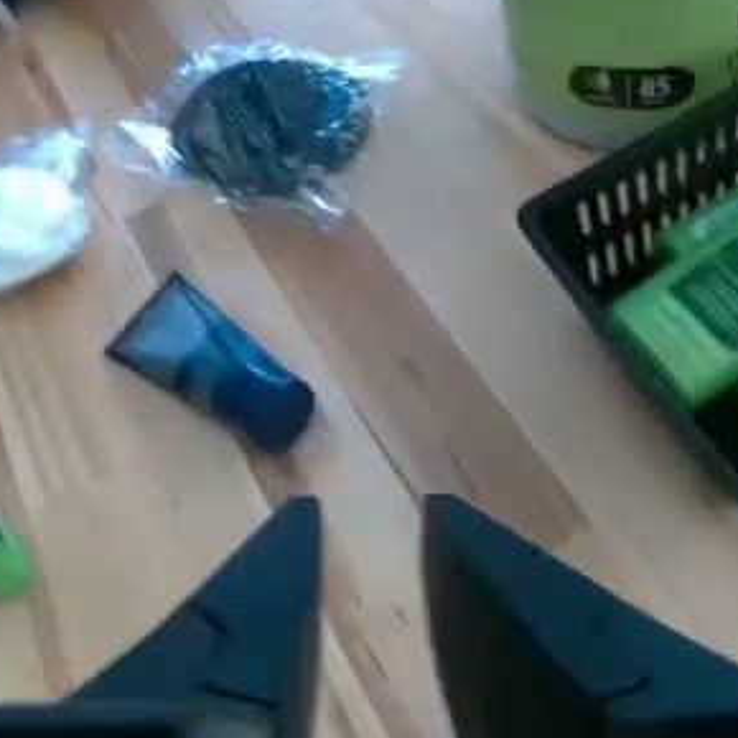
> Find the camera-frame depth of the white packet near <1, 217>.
14.5 in
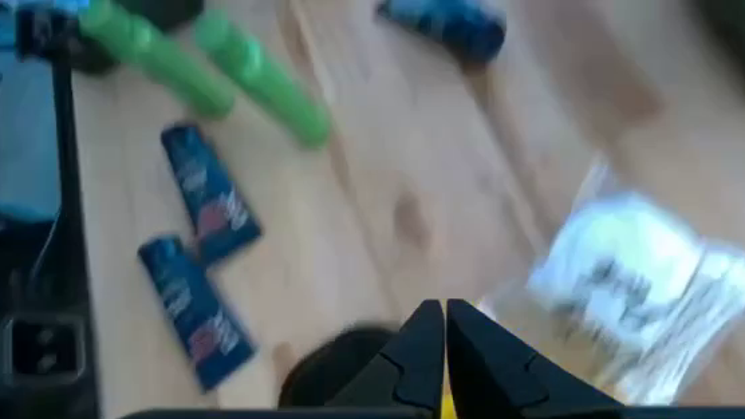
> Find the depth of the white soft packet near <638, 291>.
7.4 in
